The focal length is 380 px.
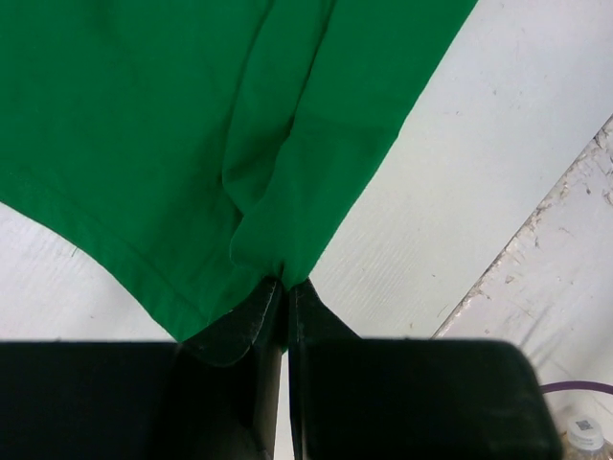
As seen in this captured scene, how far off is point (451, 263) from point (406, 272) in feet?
0.141

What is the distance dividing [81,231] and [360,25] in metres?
0.216

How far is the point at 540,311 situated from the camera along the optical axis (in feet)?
1.182

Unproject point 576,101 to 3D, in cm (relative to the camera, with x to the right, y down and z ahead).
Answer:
(22.8, -11.3, 30.9)

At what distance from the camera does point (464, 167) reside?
29.5 centimetres

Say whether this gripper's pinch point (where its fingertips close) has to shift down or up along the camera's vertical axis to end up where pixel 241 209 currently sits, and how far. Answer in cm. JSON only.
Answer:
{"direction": "up", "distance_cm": 3.4}

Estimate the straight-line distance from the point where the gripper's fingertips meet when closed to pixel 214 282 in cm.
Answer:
11.7

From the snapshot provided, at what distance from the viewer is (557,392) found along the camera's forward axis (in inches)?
15.77

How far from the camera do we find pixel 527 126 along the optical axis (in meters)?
0.302

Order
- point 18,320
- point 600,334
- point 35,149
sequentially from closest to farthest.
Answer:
1. point 35,149
2. point 18,320
3. point 600,334

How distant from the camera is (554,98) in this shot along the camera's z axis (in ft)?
0.990

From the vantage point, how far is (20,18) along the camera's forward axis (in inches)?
7.55

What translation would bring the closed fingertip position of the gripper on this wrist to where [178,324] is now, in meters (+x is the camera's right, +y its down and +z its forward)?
(-0.078, 0.042, 0.102)

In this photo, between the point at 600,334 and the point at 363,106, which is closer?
the point at 363,106

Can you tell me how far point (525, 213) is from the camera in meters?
0.324

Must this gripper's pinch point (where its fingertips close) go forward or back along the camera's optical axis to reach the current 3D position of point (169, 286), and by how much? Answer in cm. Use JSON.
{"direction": "forward", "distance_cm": 9.9}

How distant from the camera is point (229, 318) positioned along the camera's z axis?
0.094 metres

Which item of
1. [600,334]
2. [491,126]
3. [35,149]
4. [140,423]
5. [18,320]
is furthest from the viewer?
[600,334]

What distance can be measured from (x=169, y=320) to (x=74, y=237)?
79 mm

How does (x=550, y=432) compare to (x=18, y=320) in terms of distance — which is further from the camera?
(x=18, y=320)

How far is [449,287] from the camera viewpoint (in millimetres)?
322

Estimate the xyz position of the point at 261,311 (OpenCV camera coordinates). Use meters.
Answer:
(-0.011, 0.020, 0.099)

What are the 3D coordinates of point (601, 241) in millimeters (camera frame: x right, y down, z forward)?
(290, 6, 358)

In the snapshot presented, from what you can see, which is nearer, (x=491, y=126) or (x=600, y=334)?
(x=491, y=126)

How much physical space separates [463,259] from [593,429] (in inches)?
9.73

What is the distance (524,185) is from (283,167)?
0.713 feet

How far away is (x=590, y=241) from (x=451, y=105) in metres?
0.207
